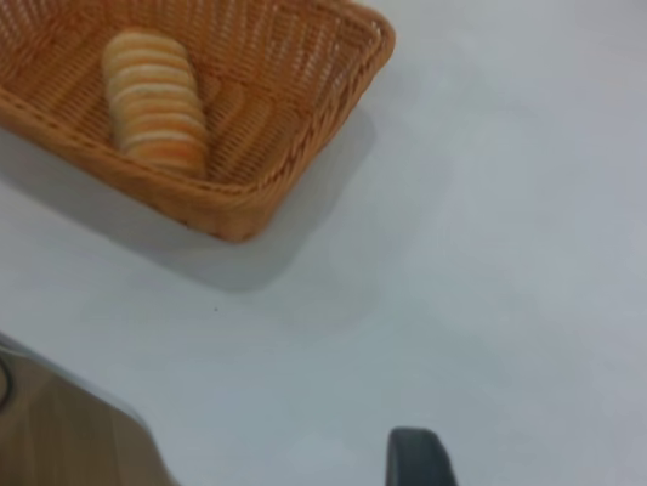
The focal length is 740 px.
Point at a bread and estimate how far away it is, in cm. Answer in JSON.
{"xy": [158, 103], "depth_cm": 49.4}
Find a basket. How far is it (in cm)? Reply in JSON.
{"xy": [278, 182], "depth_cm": 41.9}
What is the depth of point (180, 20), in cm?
57.3
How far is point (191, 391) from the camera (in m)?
0.456
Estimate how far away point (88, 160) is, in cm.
44.8
